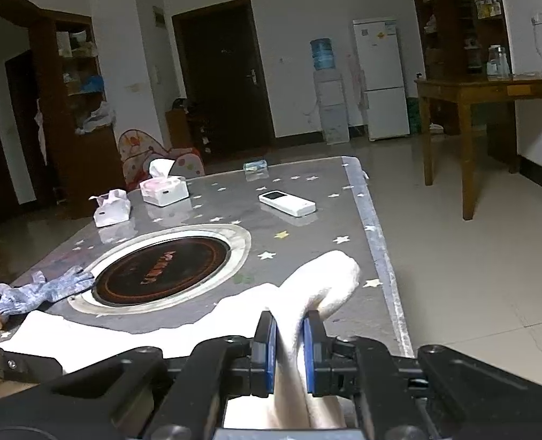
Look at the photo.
- depth of the point at [206, 59]
Use feet. Reply in plain English.
- Looks like 15.5 feet.
- The point at [408, 61] to the point at [373, 270], how far? Use feet. Reply in plain English.
- Roughly 15.1 feet.
- Find the distance between the point at [402, 219] and the point at [227, 80]. Use feet. Reply in plain English.
- About 11.0 feet apart.
- Which has more distance from the camera: the point at [408, 61] or the point at [373, 270]? Reply in plain English.
- Looks like the point at [408, 61].
